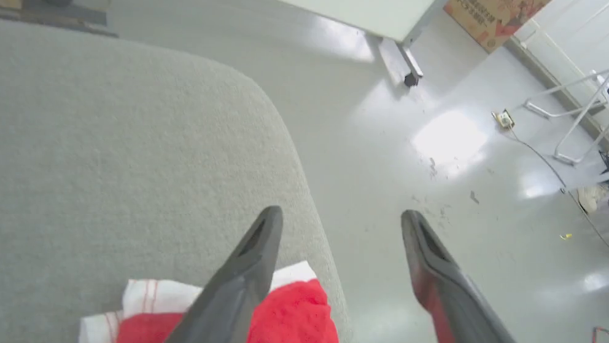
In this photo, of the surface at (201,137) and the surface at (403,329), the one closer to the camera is the surface at (201,137).
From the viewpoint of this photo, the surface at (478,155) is 1318 millimeters away.
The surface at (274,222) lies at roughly 97 millimeters from the camera.
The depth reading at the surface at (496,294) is 971 millimeters.
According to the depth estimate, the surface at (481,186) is 1218 millimeters from the camera.
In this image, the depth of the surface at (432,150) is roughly 1165 millimeters.
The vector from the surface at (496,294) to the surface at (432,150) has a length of 567 millimeters.
